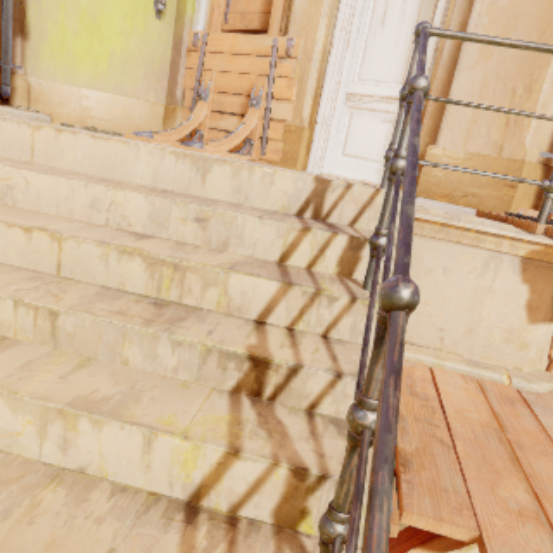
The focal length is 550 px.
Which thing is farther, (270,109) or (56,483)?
(270,109)

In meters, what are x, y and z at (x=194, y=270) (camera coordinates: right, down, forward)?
(-0.41, -0.02, 2.75)

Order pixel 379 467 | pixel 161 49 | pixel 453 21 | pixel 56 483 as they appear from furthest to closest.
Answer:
1. pixel 161 49
2. pixel 453 21
3. pixel 56 483
4. pixel 379 467

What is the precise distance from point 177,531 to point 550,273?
2.90 m

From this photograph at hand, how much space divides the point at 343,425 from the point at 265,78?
6667 millimetres

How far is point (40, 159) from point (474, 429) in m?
3.18

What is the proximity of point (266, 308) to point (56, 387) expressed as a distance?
108cm

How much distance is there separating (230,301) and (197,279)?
0.20 meters

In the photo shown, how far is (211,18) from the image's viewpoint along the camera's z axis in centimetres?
868

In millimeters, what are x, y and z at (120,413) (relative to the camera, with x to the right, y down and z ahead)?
(-580, 512, 1967)

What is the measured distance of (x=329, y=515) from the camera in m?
1.55

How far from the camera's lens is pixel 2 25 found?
24.6 ft

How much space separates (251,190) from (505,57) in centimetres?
391

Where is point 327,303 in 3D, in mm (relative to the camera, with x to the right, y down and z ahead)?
(239, 144, 2683)

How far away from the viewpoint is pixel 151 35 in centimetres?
888

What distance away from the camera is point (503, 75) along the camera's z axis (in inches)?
240

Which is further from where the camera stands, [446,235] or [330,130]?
[330,130]

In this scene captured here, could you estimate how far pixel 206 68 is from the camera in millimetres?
8738

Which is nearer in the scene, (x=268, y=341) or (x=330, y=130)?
(x=268, y=341)

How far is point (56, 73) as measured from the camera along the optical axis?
327 inches

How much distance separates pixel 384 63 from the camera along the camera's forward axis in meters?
7.27

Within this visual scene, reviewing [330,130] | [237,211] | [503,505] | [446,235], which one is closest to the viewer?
[503,505]

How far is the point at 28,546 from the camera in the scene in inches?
61.7
